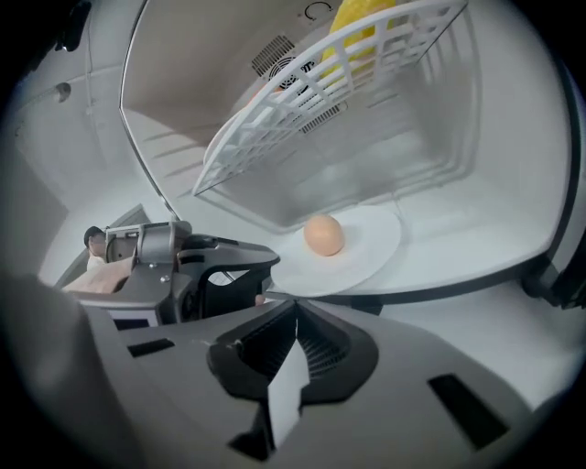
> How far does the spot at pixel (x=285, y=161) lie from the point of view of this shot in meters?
About 0.272 m.
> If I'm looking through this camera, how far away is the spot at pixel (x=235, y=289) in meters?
The depth is 0.133 m.
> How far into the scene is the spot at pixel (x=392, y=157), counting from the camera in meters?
I'd say 0.190 m.
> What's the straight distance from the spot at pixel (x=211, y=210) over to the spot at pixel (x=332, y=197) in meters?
Roughly 0.229 m.
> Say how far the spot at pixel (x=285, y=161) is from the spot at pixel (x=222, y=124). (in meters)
roughly 0.174 m
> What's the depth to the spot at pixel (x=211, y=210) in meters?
I'd estimate 0.204 m.
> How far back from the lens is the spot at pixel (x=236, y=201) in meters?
Roughly 0.242 m from the viewpoint.
